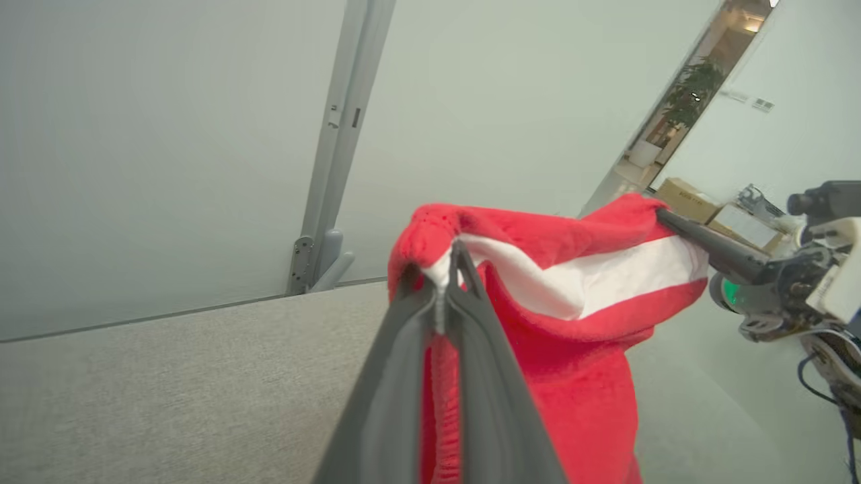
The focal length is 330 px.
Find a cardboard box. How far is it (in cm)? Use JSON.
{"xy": [691, 204], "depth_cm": 282.0}
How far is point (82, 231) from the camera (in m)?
0.390
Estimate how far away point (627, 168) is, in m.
3.669
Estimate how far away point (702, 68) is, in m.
3.055
